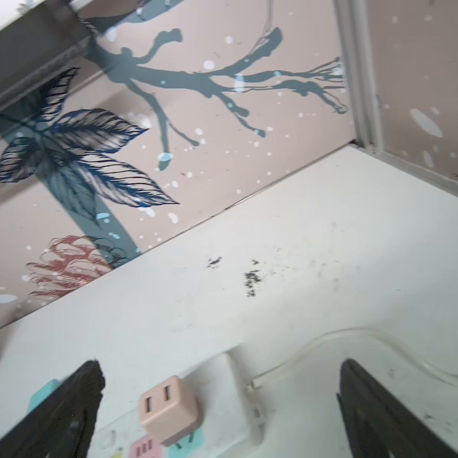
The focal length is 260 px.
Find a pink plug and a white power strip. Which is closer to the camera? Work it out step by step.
Pink plug: at (168, 408), depth ≈ 21.0 cm
White power strip: at (237, 390), depth ≈ 24.0 cm
Depths: 21.0 < 24.0
Closer to the camera: pink plug
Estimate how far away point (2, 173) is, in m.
0.520
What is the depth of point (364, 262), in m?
0.317
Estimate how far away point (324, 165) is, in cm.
52.0
